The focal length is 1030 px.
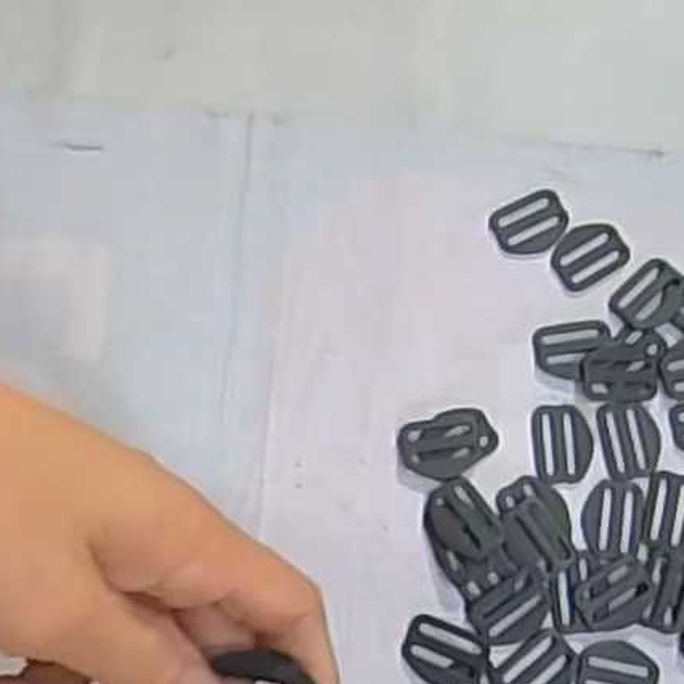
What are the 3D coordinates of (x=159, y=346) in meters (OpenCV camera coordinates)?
(-0.076, 0.002, 0.425)

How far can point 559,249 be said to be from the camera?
1.435 feet

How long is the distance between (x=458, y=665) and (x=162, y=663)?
0.642 ft

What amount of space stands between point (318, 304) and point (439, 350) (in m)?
0.054

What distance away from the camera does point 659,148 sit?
0.449 metres

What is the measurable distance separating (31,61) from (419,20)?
170mm

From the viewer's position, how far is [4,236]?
0.427m

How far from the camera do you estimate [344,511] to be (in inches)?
16.22

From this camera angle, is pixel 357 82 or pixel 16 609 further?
pixel 357 82

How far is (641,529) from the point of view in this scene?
1.364 feet

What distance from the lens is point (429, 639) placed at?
40.1 centimetres

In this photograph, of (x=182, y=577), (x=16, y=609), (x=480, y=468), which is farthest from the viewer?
(x=480, y=468)

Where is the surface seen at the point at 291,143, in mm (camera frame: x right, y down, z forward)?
(-21, -84, 437)

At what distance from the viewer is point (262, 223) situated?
431mm

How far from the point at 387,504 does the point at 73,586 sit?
0.220m

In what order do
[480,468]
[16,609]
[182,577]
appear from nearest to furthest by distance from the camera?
[16,609], [182,577], [480,468]

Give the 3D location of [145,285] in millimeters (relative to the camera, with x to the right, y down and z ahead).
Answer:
(-82, -24, 428)

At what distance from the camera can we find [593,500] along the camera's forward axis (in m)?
0.417

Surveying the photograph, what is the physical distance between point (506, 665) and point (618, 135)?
22.9 cm

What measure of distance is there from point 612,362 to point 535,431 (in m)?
0.043

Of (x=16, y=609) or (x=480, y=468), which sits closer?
(x=16, y=609)

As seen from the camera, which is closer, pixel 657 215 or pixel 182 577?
pixel 182 577

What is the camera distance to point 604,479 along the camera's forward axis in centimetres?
41.9
